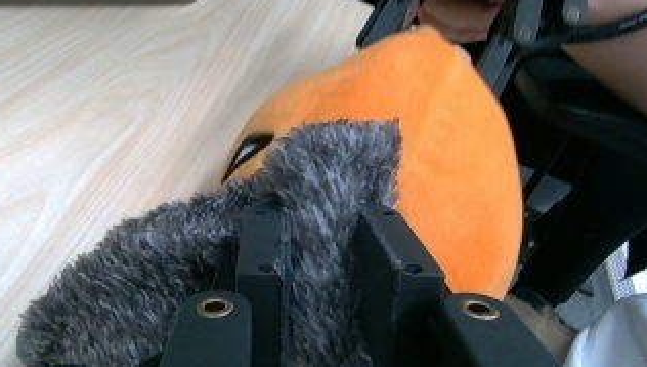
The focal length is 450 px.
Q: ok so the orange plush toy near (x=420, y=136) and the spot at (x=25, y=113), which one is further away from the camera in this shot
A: the spot at (x=25, y=113)
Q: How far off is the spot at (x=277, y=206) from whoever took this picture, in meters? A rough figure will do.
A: 0.11 m
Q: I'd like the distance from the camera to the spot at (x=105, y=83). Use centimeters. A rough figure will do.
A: 26 cm
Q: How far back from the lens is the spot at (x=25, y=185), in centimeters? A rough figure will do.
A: 19 cm
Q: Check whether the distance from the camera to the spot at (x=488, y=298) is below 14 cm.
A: yes
